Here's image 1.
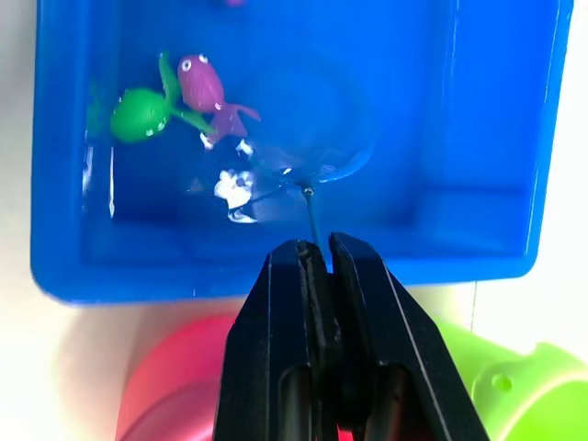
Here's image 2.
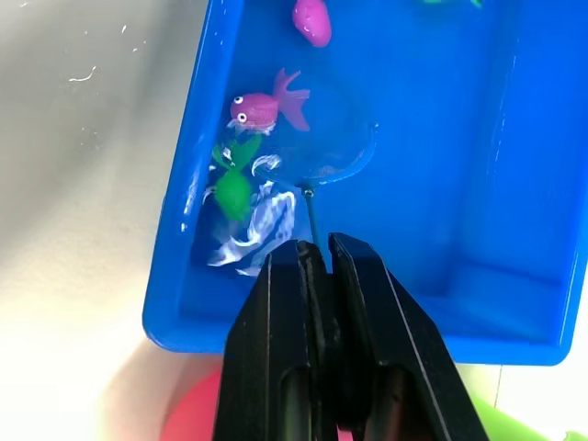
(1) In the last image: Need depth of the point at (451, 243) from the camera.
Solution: Around 235 mm
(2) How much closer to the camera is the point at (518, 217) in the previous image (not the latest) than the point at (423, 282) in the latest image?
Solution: 49 mm
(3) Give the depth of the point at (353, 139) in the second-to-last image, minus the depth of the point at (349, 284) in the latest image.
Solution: 135 mm
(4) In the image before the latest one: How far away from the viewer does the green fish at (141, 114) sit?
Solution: Around 149 mm
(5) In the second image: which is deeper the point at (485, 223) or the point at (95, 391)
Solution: The point at (485, 223)
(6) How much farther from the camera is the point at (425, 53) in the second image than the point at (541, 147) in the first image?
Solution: 41 mm
